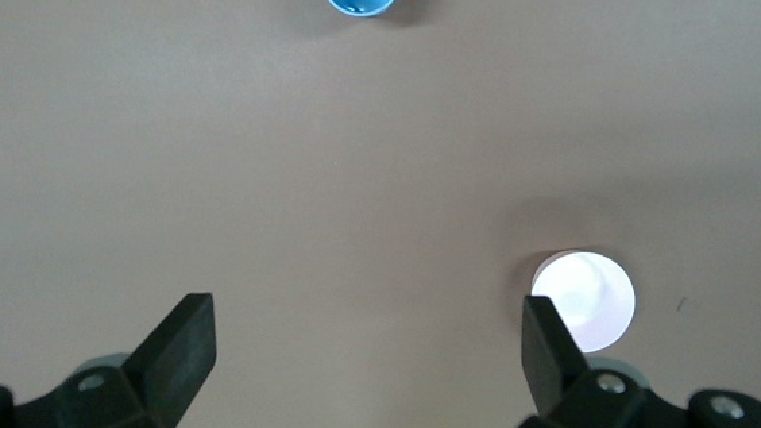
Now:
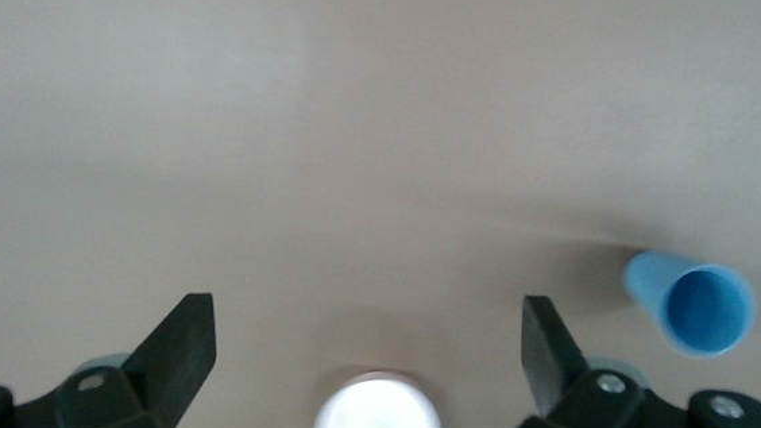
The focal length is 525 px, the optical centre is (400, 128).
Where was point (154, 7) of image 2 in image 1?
out of view
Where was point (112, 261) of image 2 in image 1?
[299, 217]
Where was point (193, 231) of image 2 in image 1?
[364, 172]
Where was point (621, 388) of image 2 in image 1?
on the gripper
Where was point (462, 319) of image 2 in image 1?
[624, 185]
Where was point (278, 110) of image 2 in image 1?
[412, 42]
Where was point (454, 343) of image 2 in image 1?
[622, 209]
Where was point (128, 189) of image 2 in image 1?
[296, 150]
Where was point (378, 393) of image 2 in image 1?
[571, 267]
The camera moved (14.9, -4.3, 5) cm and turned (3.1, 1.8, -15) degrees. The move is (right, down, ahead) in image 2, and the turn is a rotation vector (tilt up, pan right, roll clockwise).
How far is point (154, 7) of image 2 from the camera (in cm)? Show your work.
In image 1: out of view, so can't triangulate
Depth by eye ≈ 57.1 cm
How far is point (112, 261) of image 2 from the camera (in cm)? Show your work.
In image 1: (299, 217)
Lens distortion: small
Without the rotation = (299, 217) rotated by (-3.1, -1.8, 15) degrees = (257, 215)
Parallax in x = 257 - 112 = 145 px
Pixels from centre = 257 - 400 = -143 px
Depth = (focal length * move right - pixels from centre * move ahead) / parallax = (525 * 14.9 - (-143) * 5) / 145 = (7822.5 - (-715)) / 145 = 8537.5 / 145 = 58.9 cm
